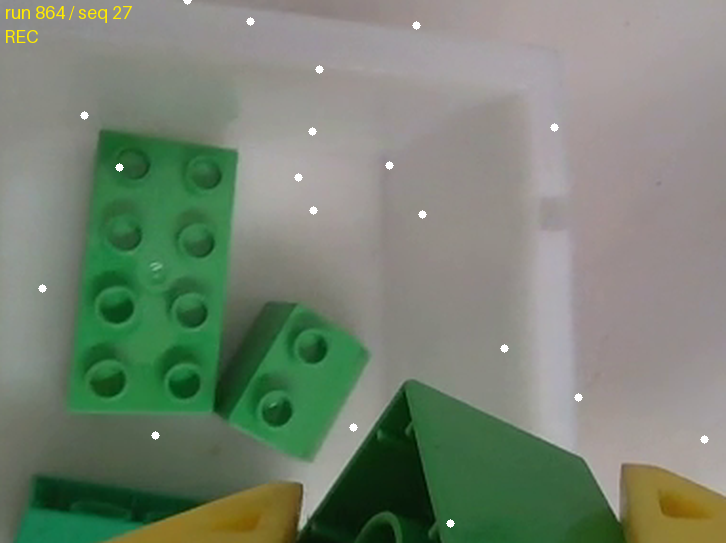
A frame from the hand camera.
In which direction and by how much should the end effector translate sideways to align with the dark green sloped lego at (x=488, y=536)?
right by 0.3 cm
